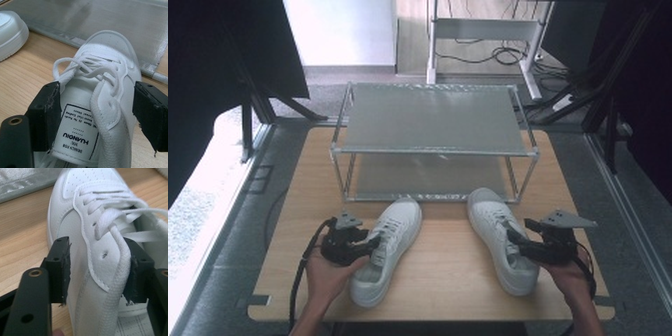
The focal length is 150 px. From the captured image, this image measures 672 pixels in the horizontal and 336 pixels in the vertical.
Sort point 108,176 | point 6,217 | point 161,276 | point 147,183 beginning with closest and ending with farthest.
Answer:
point 161,276
point 108,176
point 6,217
point 147,183

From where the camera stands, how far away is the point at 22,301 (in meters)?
0.058

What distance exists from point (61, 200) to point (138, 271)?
0.103 metres

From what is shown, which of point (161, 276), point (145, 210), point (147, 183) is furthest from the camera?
point (147, 183)

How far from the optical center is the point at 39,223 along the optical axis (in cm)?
19.8

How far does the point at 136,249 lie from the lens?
8.8 cm

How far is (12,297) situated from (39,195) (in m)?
0.184

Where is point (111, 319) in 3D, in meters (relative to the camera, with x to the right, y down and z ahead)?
(0.013, 0.032, 0.072)

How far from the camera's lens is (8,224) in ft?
0.626

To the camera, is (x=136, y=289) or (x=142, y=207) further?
(x=142, y=207)

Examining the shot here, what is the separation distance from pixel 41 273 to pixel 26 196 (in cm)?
17.7

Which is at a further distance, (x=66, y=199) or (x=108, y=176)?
(x=108, y=176)

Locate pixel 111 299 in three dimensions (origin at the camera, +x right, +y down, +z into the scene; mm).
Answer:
(13, 23, 73)

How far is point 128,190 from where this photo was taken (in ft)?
0.473

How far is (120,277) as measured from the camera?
0.075 metres

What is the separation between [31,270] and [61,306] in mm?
92

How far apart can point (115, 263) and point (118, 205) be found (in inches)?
2.10

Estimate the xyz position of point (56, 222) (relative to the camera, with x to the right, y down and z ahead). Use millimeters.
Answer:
(-27, -29, 147)

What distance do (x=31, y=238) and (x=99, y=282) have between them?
5.32 inches

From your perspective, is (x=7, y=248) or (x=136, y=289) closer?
(x=136, y=289)

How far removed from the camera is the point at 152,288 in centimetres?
7.5

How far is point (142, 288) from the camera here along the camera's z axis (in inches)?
3.15

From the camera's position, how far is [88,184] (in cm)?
14.4
